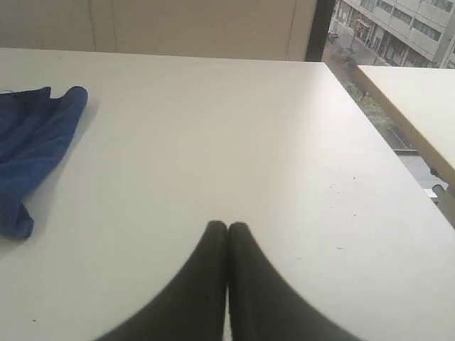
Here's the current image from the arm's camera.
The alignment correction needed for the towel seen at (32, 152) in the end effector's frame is 211 millimeters left and 59 millimeters down.
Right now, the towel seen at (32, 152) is 346 millimeters from the gripper tips.
